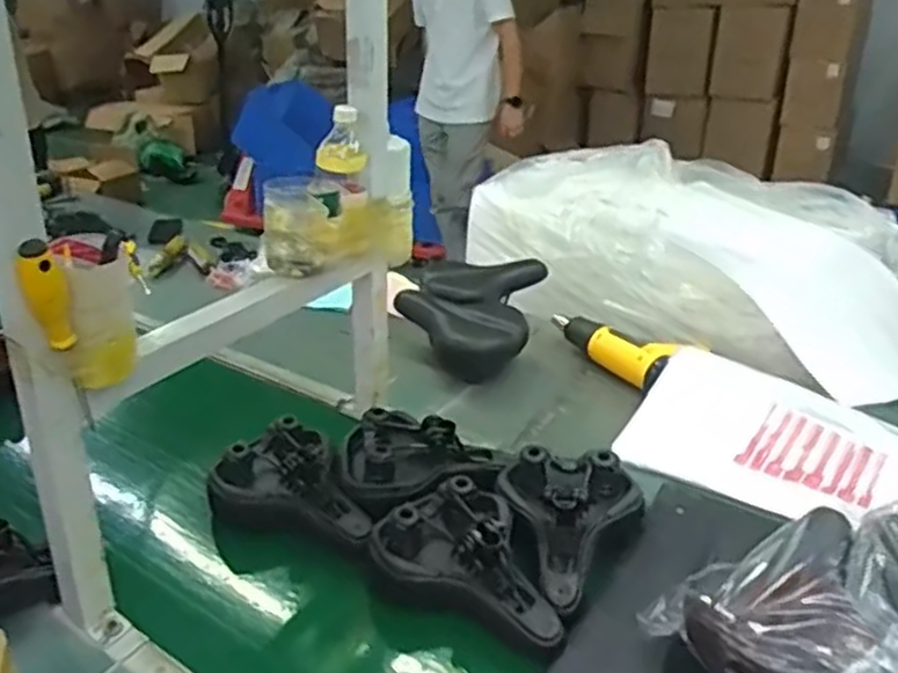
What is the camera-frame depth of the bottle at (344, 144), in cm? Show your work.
Opposite edges: (341, 104), (341, 175)
Physical size across the view ≈ 9.4 cm
Size in the image = 175 − 104 = 71 px
Focal length ≈ 800 px
Depth = focal length × physical size ÷ size in the image = 800 × 9.4 ÷ 71 = 105.9 cm
